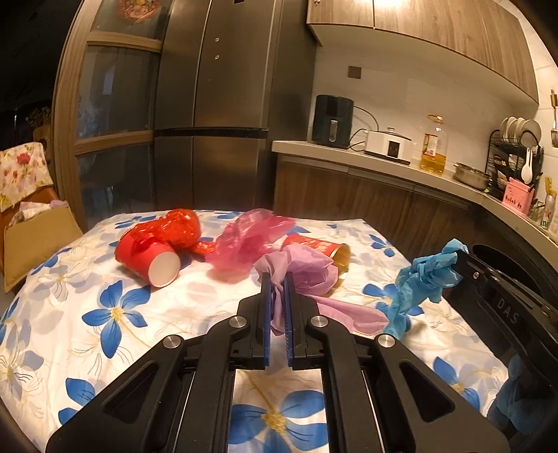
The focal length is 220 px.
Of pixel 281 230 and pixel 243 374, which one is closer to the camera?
pixel 243 374

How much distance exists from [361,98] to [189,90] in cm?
102.8

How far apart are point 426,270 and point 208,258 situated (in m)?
0.252

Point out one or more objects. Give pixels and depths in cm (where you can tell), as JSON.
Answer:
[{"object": "crumpled purple tissue", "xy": [307, 268], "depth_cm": 12.6}, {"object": "red paper cup", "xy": [148, 260], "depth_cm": 22.2}, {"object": "pink plastic bag", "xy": [249, 239], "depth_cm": 28.1}, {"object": "blue tissue", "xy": [424, 279], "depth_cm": 16.4}, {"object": "flowered tablecloth", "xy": [140, 314], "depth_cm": 19.3}, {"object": "cardboard box", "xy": [38, 240]}]

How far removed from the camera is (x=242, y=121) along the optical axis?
797mm

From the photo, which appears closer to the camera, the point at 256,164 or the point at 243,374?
the point at 243,374

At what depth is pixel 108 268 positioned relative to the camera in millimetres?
243

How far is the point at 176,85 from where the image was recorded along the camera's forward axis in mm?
835

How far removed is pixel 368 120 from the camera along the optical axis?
1161 millimetres

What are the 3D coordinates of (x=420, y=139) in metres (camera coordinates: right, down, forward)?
(0.919, -0.569, 1.076)

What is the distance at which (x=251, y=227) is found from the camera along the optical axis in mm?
275

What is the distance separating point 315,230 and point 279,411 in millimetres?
400

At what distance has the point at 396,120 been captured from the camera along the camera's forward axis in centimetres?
109.7

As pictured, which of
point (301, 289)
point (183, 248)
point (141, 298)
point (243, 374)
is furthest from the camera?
point (183, 248)

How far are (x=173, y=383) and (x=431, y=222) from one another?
3.313 feet

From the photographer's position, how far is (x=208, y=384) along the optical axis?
43mm

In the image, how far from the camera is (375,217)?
866 millimetres

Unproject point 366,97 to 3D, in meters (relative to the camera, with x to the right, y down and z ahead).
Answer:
(0.574, -0.843, 1.118)
